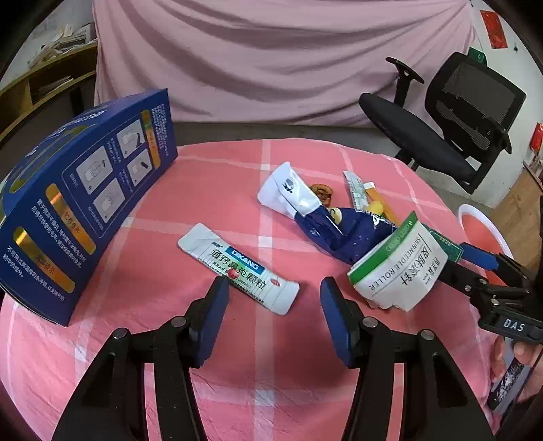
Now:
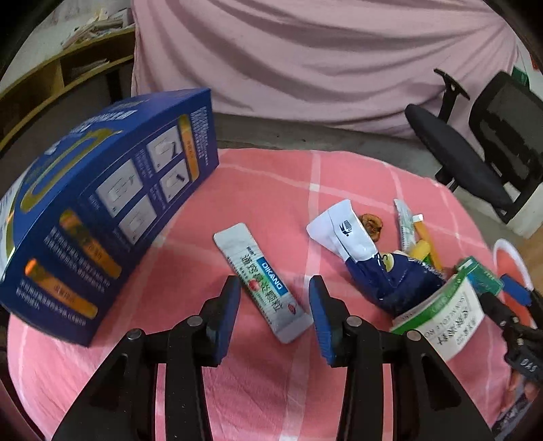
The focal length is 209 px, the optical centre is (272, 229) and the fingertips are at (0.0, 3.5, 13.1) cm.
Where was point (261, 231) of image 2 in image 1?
[217, 207]
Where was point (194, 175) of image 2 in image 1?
[156, 164]
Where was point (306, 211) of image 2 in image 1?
[258, 186]
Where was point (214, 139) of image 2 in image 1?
[173, 134]
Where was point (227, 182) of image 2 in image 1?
[185, 171]
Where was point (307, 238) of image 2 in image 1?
[259, 206]
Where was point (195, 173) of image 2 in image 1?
[157, 162]
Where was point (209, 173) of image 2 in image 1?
[169, 165]
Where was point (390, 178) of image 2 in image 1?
[340, 154]
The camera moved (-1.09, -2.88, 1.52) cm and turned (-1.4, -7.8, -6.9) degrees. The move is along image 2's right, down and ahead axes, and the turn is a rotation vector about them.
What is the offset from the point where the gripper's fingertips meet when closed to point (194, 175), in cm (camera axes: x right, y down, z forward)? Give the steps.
In image 1: (156, 164)
Lens distortion: too large to triangulate
Depth ≈ 14.8 cm
Right of the camera ≈ -5.9 cm
Down from the camera ≈ -4.1 cm
Offset = (right, down, depth) − fingertips = (-5.9, -4.1, 14.8) − (0.0, 3.5, 13.1) = (-5.9, -7.6, 1.7) cm
Between the fingers? no
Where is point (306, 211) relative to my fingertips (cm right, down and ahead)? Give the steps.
In image 1: (258, 186)
Lens distortion: small
Without the rotation = (258, 186) rotated by (1.4, 7.8, 6.9) degrees = (292, 181)
Parallax in y = 181 − 211 = -30 px
Pixels from centre = 181 − 229 = -48 px
Depth = (focal length × move down − pixels from centre × move ahead) ÷ parallax = (209 × (-2.88) − (-48) × 1.52) ÷ (-30) = (-601.92 − (-72.96)) ÷ (-30) = -528.96 ÷ (-30) = 17.6 cm
Right of the camera = (x − centre x) × depth ÷ focal length = (306 − 272) × 17.6 ÷ 209 = 2.9 cm
Down from the camera = (y − centre y) × depth ÷ focal length = (211 − 229) × 17.6 ÷ 209 = -1.5 cm
Offset = (right, down, depth) − fingertips = (2.9, -1.5, 17.6) − (0.0, 3.5, 13.1) = (2.9, -5.0, 4.5) cm
Between the fingers? no
